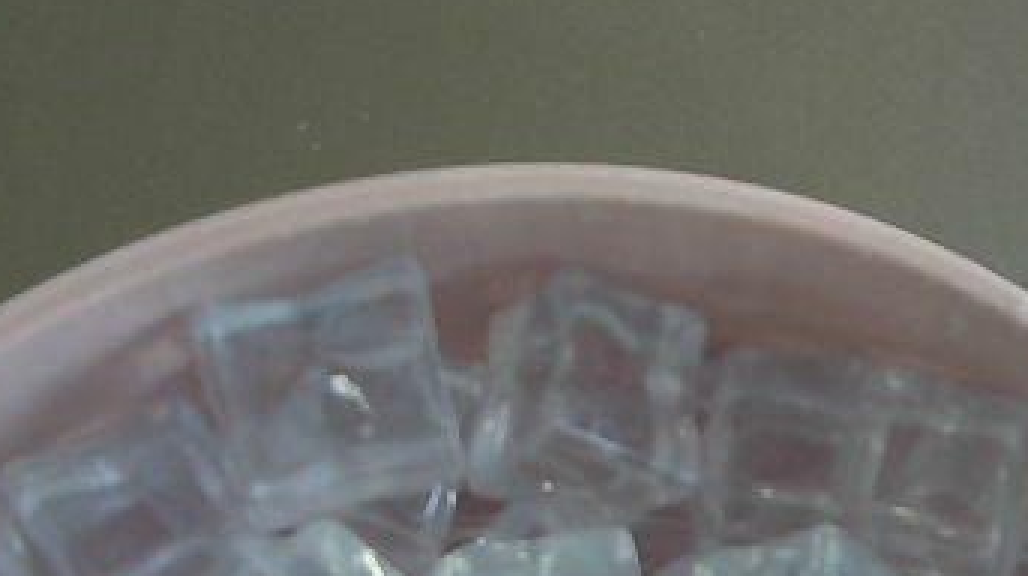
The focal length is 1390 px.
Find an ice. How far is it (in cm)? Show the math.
Position in the image: (325, 379)
Edge pixels: (219, 422), (440, 366)
Size in pixels = √((440 - 219)² + (422 - 366)²) = 228 px
Physical size ≈ 2.5 cm
Depth = focal length × physical size / size in pixels = 1390 × 2.5 / 228 = 15.2 cm
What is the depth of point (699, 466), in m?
0.17
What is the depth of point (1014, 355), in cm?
15.3
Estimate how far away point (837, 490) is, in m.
0.17
